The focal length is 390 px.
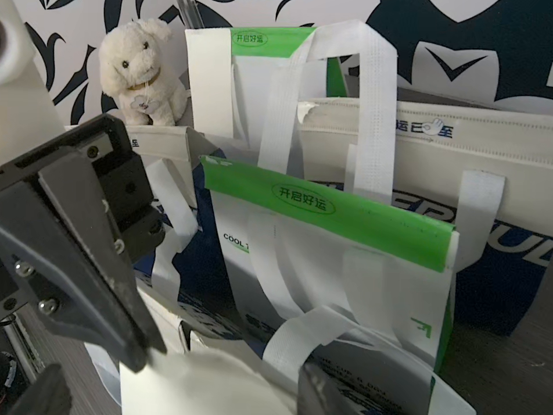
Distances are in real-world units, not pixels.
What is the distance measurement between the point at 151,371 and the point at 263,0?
80.2cm

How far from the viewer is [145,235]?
0.19 meters

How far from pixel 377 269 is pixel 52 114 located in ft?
0.72

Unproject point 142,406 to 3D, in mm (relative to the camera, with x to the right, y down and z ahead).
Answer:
(-43, 57, 122)

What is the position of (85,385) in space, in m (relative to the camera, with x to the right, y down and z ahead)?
(-0.275, 0.236, 0.541)

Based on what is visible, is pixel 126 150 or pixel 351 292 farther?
pixel 351 292

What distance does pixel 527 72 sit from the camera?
1.979 feet

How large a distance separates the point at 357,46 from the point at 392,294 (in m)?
0.17

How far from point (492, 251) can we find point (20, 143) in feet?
1.19

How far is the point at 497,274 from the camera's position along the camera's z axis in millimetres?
387

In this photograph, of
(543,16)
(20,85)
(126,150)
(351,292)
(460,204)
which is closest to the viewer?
(20,85)

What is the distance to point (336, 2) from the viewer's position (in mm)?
693

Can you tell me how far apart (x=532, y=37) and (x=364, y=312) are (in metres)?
0.46

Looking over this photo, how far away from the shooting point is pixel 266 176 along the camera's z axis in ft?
1.03

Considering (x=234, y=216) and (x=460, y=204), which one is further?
(x=234, y=216)

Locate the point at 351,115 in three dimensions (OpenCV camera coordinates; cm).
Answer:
(5.9, -7.3, 34.0)

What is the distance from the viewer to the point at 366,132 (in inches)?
12.25

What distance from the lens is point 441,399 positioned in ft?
0.98

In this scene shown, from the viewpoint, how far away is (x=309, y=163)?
1.266 feet

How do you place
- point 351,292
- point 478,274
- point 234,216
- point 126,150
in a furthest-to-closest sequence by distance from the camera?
1. point 478,274
2. point 234,216
3. point 351,292
4. point 126,150

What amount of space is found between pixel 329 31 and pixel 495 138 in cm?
13.7

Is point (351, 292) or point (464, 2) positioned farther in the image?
point (464, 2)

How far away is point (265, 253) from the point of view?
1.102 feet
